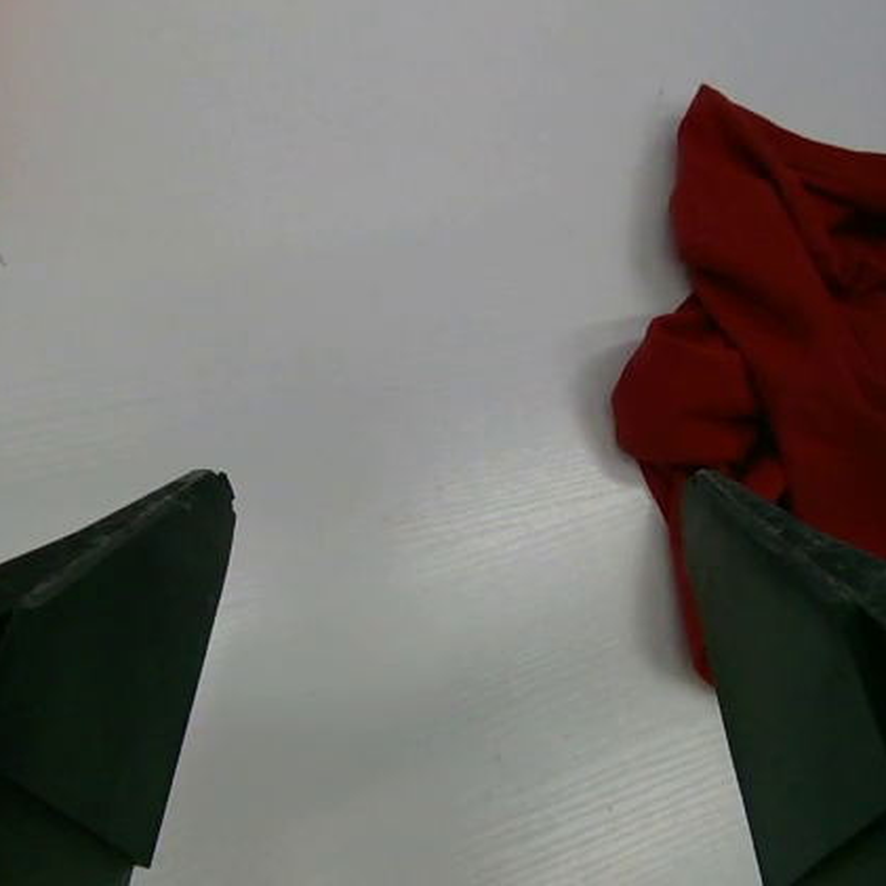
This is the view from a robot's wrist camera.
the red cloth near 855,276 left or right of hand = Right.
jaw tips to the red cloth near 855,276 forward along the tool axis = 9.3 inches.
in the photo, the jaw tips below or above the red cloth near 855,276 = Below.
